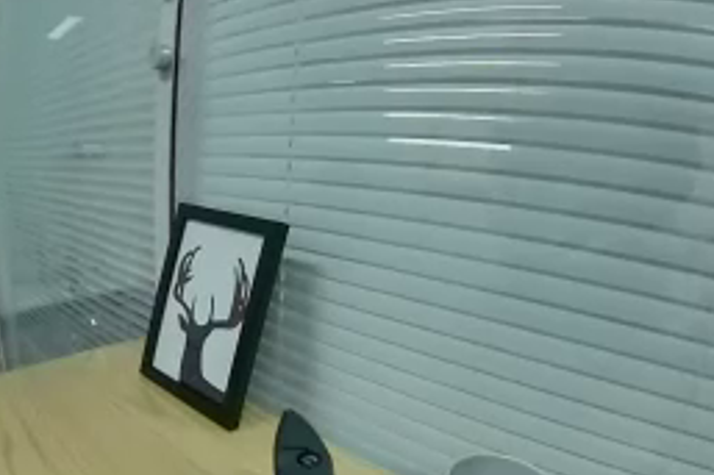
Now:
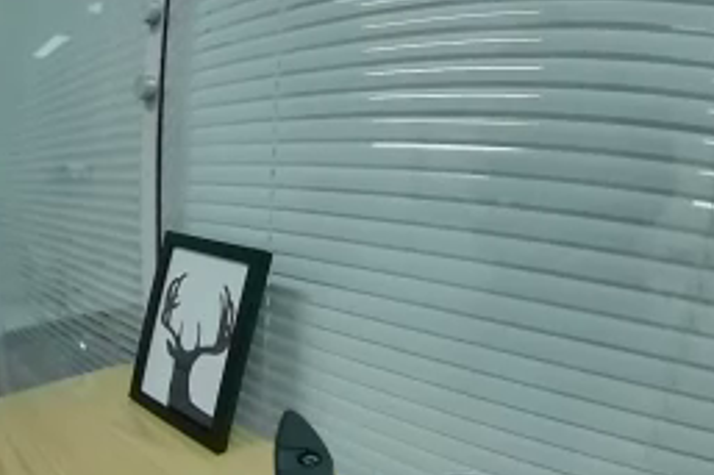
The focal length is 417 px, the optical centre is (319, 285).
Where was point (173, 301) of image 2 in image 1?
[186, 275]
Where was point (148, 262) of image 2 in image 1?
[161, 238]
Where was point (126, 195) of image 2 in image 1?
[139, 172]
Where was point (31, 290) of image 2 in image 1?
[45, 269]
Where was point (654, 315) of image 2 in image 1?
[678, 293]
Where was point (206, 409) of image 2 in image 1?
[218, 385]
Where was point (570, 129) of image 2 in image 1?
[595, 101]
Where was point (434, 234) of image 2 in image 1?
[454, 208]
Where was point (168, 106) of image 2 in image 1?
[183, 77]
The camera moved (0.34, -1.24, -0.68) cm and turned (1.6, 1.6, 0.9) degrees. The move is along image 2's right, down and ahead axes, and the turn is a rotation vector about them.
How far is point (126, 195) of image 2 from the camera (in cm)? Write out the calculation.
Same point in image 1: (139, 172)
Lens distortion: too large to triangulate
Depth ≈ 55.8 cm
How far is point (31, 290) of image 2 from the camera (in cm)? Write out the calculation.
Same point in image 1: (45, 269)
Lens distortion: too large to triangulate
Depth ≈ 83.4 cm
